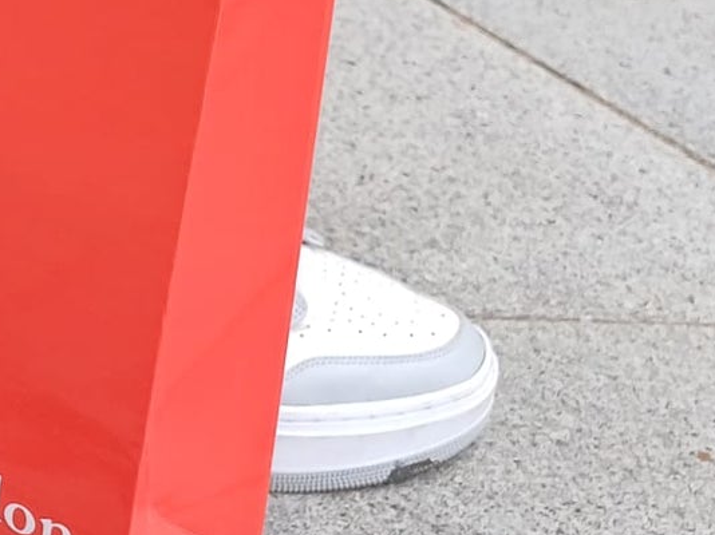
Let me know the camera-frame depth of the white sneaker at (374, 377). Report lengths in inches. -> 40.6
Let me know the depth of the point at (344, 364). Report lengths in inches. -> 40.6
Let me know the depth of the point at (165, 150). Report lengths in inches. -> 30.2
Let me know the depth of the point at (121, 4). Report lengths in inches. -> 30.0
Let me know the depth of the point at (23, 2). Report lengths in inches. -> 30.5
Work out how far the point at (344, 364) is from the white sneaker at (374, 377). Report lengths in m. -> 0.012
